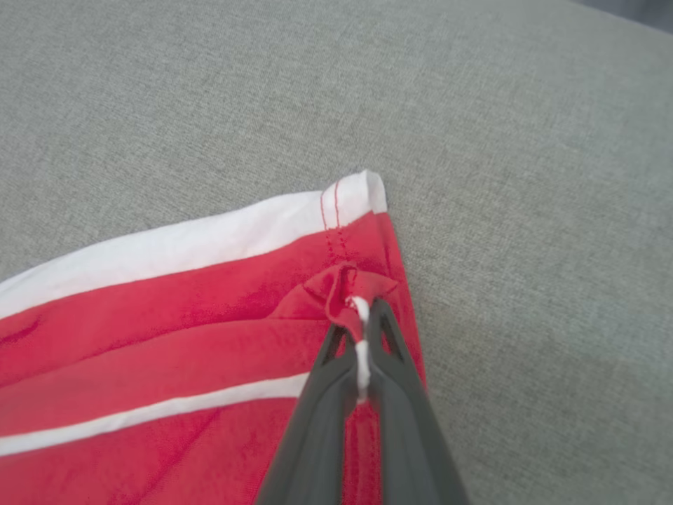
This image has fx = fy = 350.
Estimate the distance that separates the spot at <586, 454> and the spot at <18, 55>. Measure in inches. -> 14.4 in
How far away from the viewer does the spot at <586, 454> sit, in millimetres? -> 112 mm
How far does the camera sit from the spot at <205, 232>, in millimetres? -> 156 mm
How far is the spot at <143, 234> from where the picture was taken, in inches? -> 6.5 in
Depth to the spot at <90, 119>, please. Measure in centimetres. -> 19.0 cm
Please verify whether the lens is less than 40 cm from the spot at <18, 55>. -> yes
